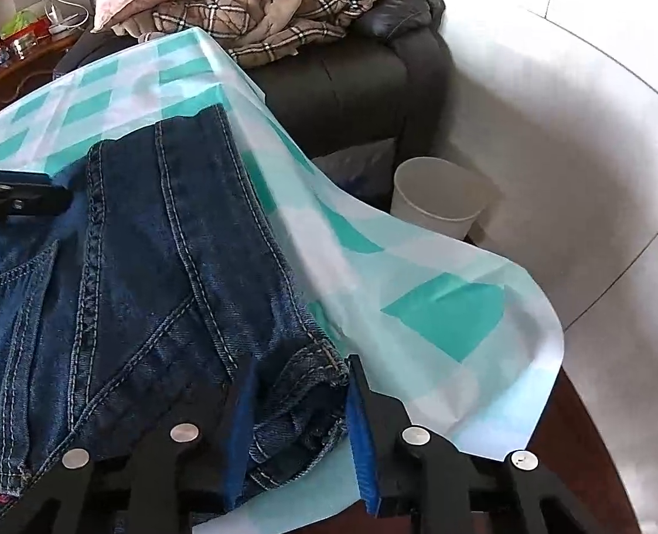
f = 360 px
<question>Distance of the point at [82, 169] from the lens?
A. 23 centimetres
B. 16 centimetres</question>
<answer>B</answer>
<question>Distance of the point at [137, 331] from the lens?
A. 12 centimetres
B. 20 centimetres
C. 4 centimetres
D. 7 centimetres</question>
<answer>A</answer>
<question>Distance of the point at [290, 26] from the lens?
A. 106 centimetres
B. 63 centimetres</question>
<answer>B</answer>
